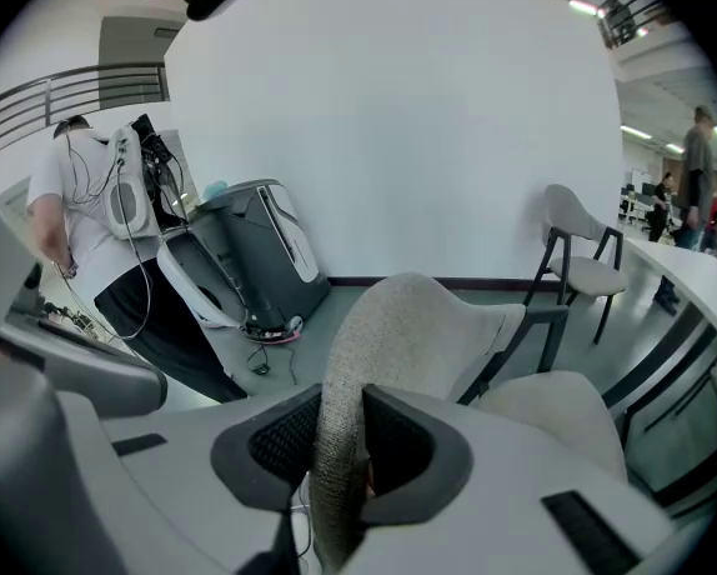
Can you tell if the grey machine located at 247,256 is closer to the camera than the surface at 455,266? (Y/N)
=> Y
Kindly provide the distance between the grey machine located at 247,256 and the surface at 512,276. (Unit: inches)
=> 71.8 inches
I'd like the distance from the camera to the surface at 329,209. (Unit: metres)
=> 1.428 metres
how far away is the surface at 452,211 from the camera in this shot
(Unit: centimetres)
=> 114.9 centimetres
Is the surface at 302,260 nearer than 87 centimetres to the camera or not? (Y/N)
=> N
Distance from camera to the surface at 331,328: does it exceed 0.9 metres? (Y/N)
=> Y
